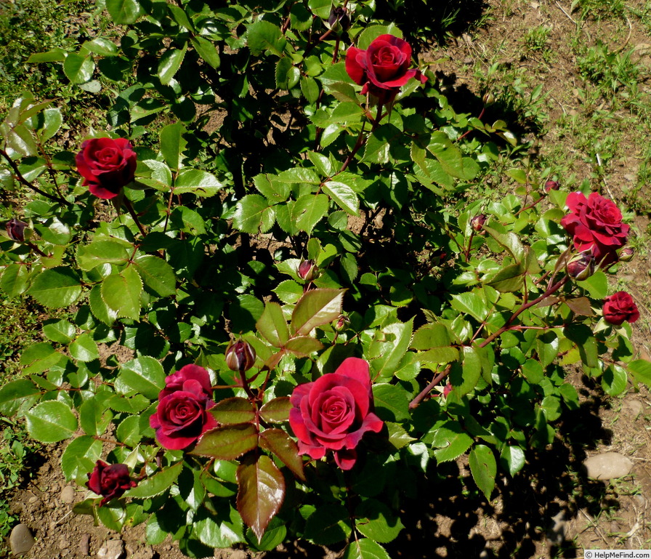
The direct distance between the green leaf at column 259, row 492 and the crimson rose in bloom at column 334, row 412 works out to 10 cm.
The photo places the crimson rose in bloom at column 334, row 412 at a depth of 45 cm.
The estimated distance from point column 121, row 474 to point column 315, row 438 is 21 cm.
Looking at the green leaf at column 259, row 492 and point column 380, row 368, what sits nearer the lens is the green leaf at column 259, row 492.
